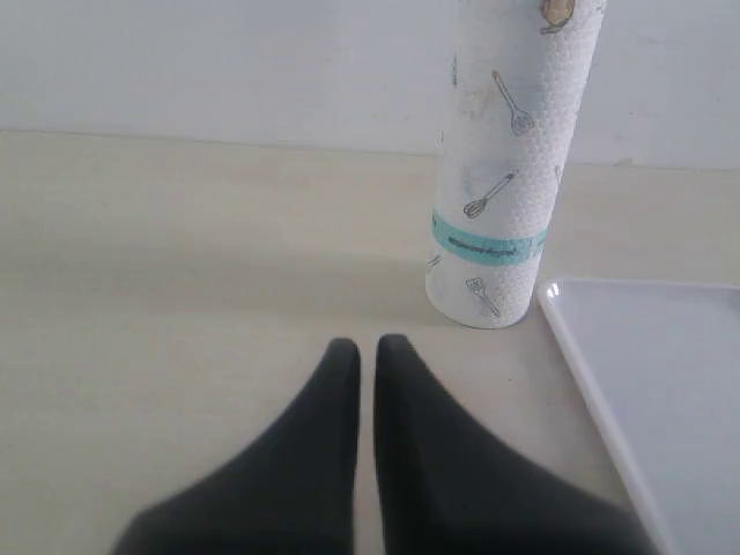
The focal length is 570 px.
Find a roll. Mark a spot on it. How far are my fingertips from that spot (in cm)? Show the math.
Where the fingertips would meet: pixel (375, 403), depth ~ 12.0 cm
Roll: pixel (523, 54), depth ~ 31.2 cm
Forward = object depth - fingertip depth = 31.2 - 12.0 = 19.2 cm
Right of the fingertips ~ 8.3 cm
Down from the fingertips ~ -13.9 cm
Total distance = sqrt(forward**2 + right**2 + down**2) = sqrt(19.2**2 + 8.3**2 + (-13.9)**2) = 25.1 cm
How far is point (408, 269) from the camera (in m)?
0.48
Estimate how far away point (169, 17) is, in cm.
60.2
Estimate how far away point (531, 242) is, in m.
0.39
